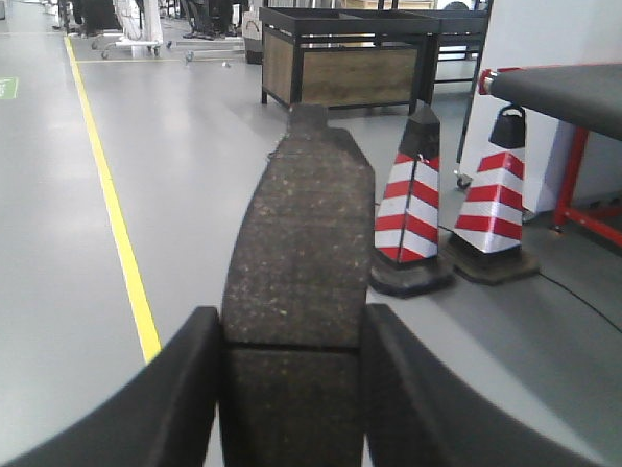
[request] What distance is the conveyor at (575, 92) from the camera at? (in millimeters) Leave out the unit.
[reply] 1597
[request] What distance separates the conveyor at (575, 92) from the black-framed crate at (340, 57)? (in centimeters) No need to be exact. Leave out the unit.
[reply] 222
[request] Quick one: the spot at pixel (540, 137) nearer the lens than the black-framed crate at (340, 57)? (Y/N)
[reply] Y.
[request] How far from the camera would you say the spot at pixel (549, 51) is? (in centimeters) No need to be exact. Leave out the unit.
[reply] 218
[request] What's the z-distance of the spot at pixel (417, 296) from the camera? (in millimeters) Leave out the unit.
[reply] 1924
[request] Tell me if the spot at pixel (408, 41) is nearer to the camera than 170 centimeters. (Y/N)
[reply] N.
